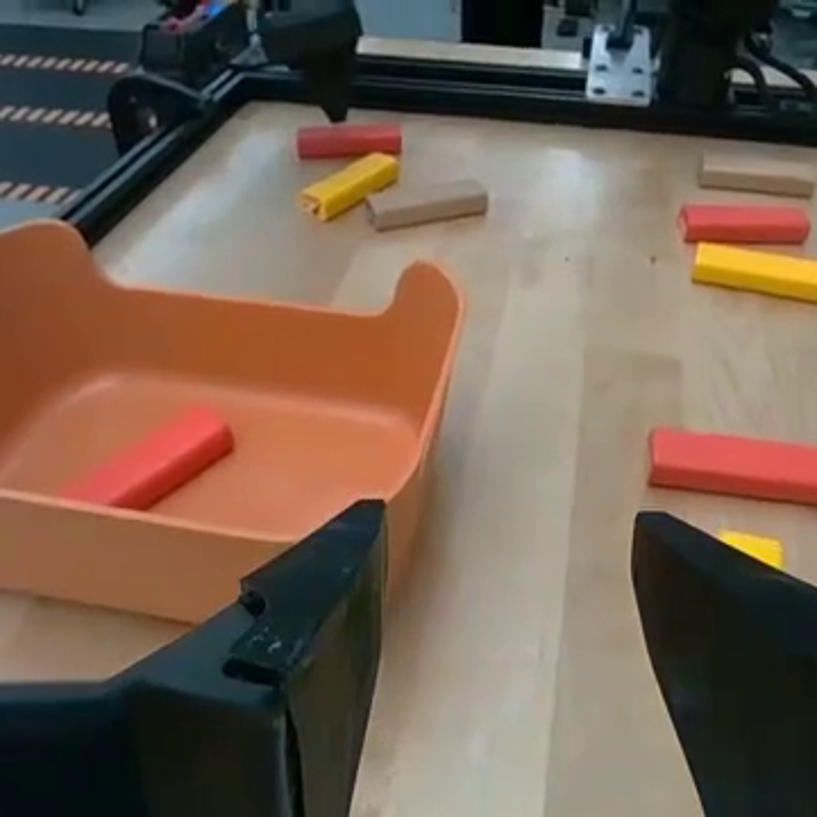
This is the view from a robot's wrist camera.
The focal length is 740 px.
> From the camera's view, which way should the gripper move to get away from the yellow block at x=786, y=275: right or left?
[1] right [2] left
2
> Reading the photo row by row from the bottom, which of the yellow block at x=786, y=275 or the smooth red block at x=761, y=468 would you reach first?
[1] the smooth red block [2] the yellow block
1
